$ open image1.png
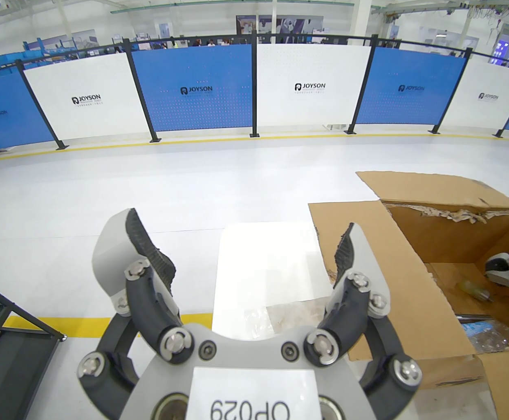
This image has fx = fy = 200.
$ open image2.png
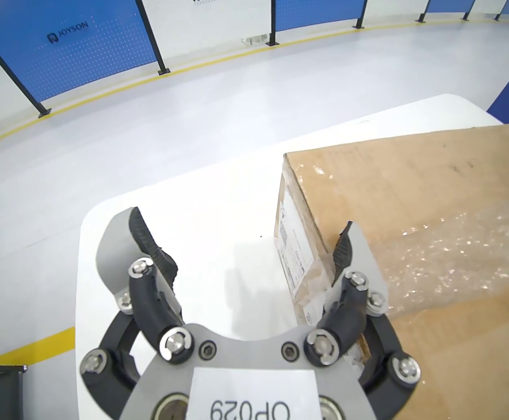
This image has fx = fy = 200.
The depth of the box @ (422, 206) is 14 cm.
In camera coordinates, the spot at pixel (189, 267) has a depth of 29 cm.
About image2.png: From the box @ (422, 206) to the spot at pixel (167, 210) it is 34 cm.
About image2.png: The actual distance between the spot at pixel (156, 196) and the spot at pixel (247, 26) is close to 294 cm.
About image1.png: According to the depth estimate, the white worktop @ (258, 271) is 40 cm from the camera.
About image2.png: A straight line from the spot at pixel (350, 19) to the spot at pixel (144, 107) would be 314 cm long.
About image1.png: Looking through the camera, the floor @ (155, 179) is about 189 cm away.
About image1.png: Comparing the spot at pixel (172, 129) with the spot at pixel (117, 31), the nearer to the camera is the spot at pixel (172, 129).
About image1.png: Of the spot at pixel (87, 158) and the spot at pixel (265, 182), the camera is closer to the spot at pixel (265, 182).
